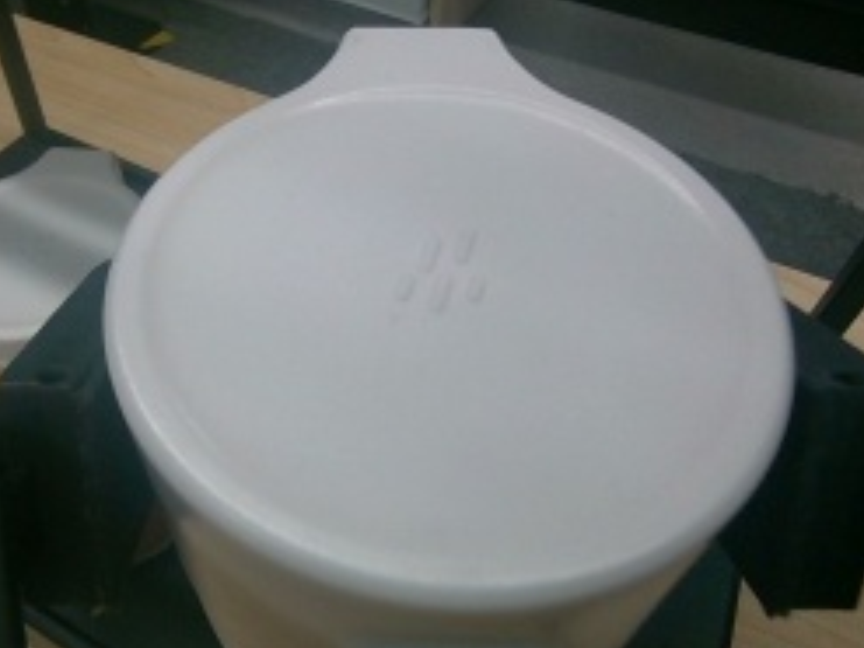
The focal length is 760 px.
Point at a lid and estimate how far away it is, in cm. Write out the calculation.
Location: (449, 327)
Edge pixels: (180, 165), (719, 524)
Span in pixels = sqrt((719 - 180)**2 + (524 - 165)**2) = 648 px
Real span ~ 6.4 cm
Depth = focal length * real span / span in pixels = 760 * 6.4 / 648 = 7.5 cm
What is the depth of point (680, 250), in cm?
7.9
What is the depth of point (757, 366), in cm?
6.9
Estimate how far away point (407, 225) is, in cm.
8.1
